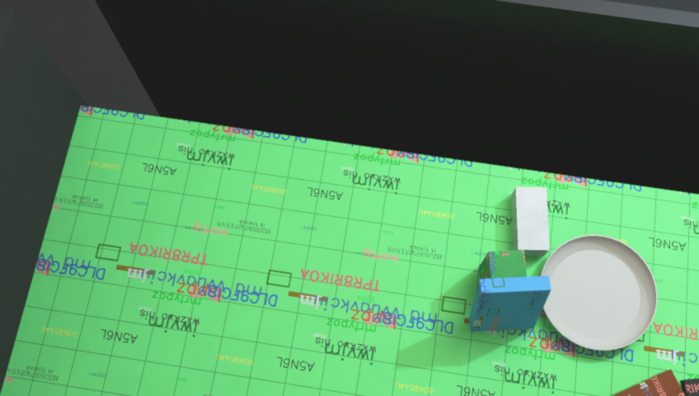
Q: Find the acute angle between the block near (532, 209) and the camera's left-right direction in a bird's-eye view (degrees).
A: 89
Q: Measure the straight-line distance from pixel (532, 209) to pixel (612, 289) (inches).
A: 6
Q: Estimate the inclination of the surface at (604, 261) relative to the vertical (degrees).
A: 90
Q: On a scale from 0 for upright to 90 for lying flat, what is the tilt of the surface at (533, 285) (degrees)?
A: 76
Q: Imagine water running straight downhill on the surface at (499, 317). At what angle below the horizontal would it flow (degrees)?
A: 76
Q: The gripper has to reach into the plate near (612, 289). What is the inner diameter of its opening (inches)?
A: 6
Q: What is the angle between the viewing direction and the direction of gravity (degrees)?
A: 18
